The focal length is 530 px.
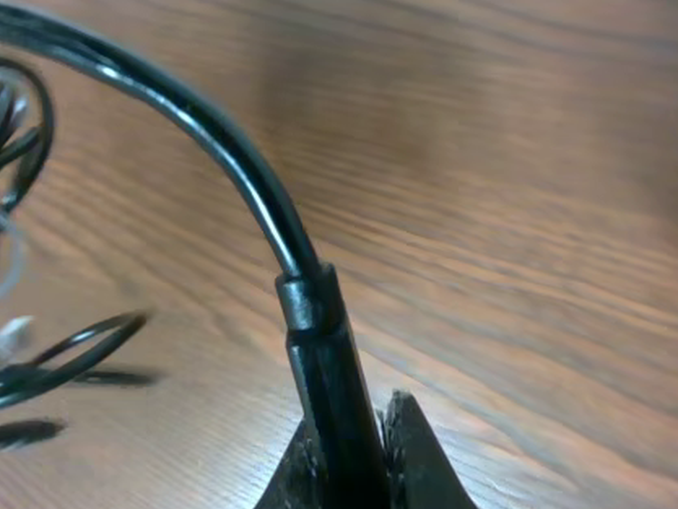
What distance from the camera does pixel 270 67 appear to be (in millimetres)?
328

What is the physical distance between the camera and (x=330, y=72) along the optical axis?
311 millimetres

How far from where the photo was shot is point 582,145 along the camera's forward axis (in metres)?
0.25

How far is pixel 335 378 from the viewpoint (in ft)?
0.24

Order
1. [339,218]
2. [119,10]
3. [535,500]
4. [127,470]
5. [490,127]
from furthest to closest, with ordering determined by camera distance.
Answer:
[119,10] > [127,470] > [339,218] > [490,127] > [535,500]

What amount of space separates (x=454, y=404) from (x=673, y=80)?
7.24 inches

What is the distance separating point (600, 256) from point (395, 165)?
0.369 feet

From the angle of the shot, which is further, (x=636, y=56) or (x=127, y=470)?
(x=127, y=470)

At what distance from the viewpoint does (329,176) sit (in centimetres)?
30.1

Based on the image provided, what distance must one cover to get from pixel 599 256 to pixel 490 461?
0.356ft

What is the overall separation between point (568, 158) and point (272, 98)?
17.4cm

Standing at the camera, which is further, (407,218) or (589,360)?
(407,218)

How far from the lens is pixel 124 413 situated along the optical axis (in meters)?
0.33

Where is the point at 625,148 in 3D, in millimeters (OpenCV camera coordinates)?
(135, -50, 245)

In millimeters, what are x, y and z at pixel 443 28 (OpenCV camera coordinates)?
(57, -124, 289)

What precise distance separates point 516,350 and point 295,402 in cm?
12.0

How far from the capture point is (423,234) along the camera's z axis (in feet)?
0.90

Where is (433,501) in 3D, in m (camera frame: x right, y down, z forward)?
(0.011, 0.030, 0.062)

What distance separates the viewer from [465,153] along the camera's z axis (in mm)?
273

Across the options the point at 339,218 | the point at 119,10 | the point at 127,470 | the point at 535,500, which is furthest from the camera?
the point at 119,10

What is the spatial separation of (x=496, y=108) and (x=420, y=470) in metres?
0.24

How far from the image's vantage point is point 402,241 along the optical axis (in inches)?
10.96
